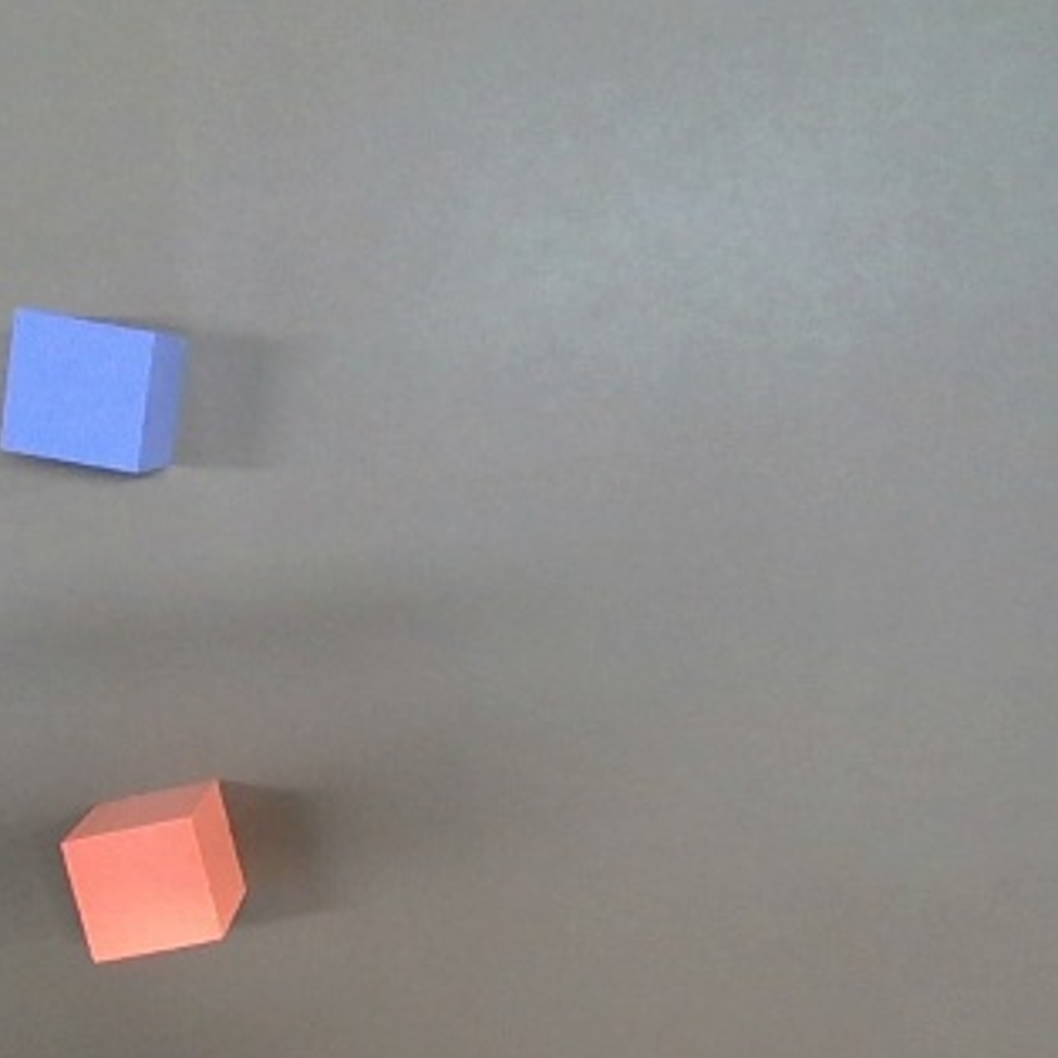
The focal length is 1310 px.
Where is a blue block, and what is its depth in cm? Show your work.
Pixel: (92, 389)
Edges: (79, 464), (103, 325)
Size in the image = √((103 - 79)² + (464 - 325)²) = 141 px
Physical size ≈ 6.1 cm
Distance from the camera = focal length × physical size / size in the image = 1310 × 6.1 / 141 = 56.7 cm
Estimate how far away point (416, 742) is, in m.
0.66
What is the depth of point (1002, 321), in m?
0.61
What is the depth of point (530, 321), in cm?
61.3
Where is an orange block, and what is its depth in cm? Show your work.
Pixel: (153, 860)
Edges: (76, 893), (233, 854)
Size in the image = √((233 - 76)² + (893 - 854)²) = 162 px
Physical size ≈ 7.4 cm
Distance from the camera = focal length × physical size / size in the image = 1310 × 7.4 / 162 = 59.8 cm
